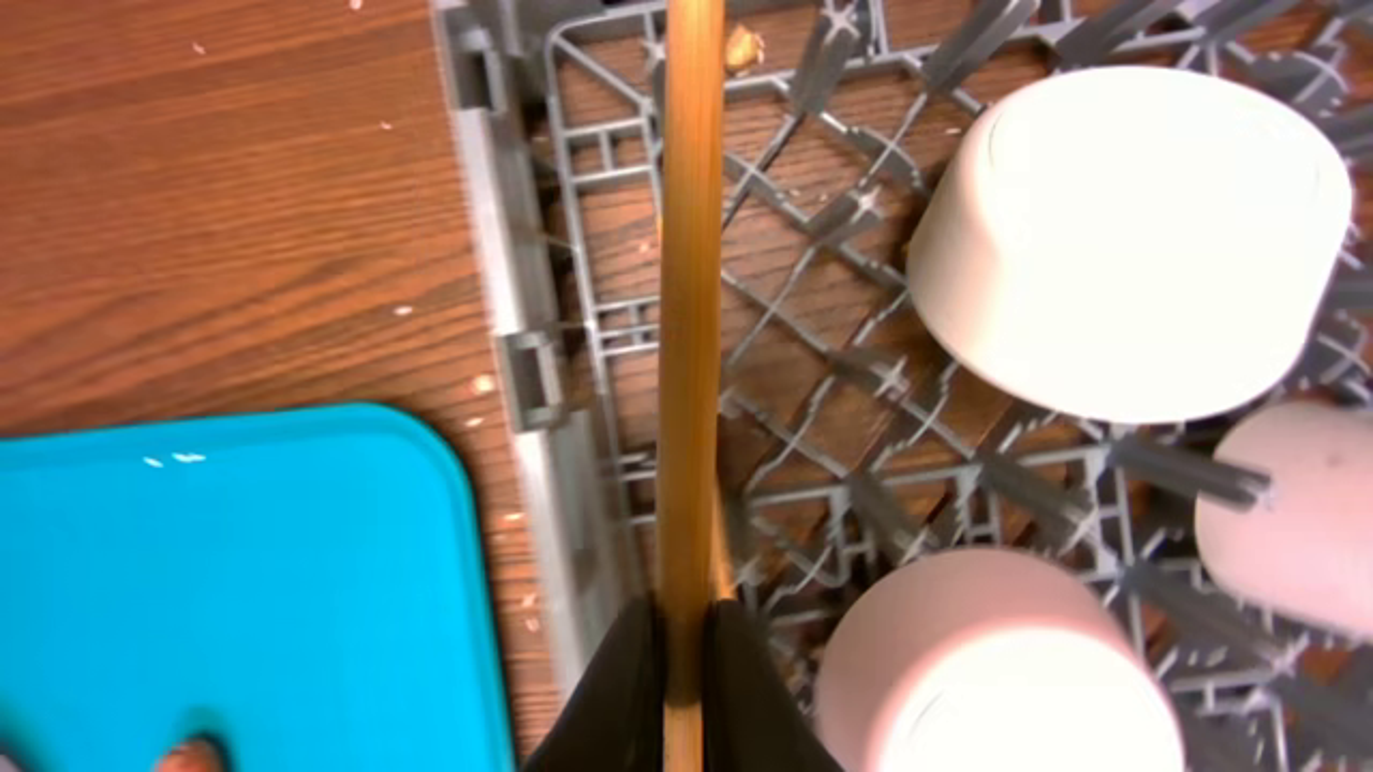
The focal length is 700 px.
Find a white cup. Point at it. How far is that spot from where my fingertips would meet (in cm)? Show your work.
Where the fingertips would meet: at (678, 638), depth ≈ 9.5 cm
White cup: at (1138, 217), depth ≈ 18.0 cm
Ahead = object depth - fingertip depth = 18.0 - 9.5 = 8.5 cm
Right of the fingertips ≈ 11.9 cm
Down from the fingertips ≈ -7.8 cm
Total distance = √(ahead² + right² + down²) = √(8.5² + 11.9² + (-7.8)²) = 16.6 cm
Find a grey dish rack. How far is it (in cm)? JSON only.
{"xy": [1080, 496], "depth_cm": 28.3}
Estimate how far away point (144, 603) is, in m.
0.325
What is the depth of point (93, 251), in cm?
31.6
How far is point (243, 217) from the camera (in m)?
0.311
